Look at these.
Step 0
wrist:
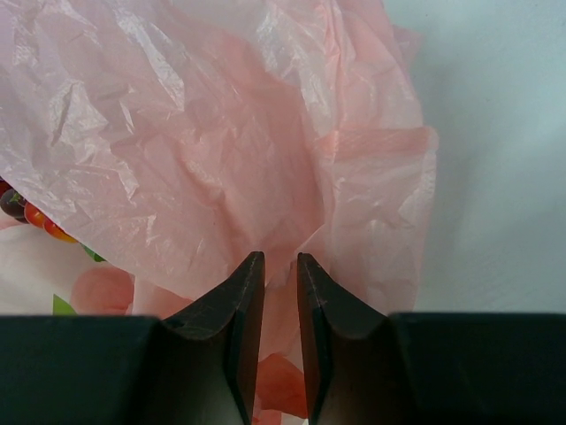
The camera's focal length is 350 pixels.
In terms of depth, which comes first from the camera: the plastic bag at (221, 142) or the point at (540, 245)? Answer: point at (540, 245)
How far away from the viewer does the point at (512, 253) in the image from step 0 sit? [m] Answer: 0.150
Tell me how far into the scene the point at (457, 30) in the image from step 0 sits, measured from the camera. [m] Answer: 0.156
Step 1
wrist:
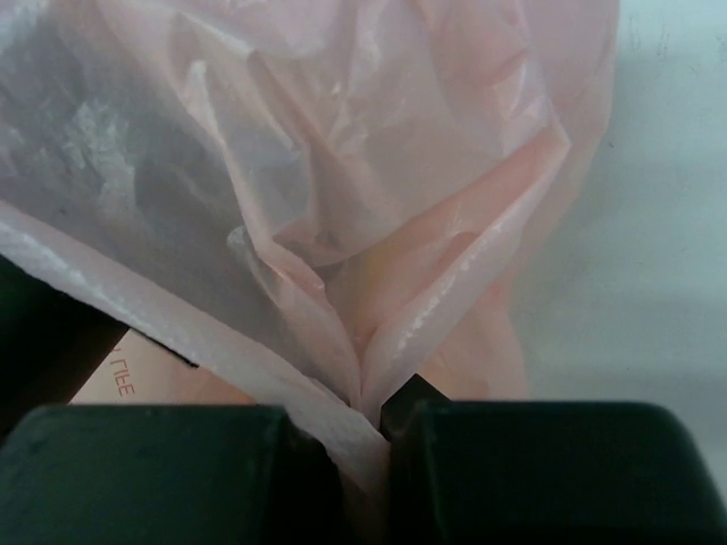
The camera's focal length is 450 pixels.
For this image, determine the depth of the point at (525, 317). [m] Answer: 0.178
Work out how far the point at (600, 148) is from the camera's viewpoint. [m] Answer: 0.178
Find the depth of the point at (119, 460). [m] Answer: 0.030
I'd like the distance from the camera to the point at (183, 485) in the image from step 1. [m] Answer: 0.031
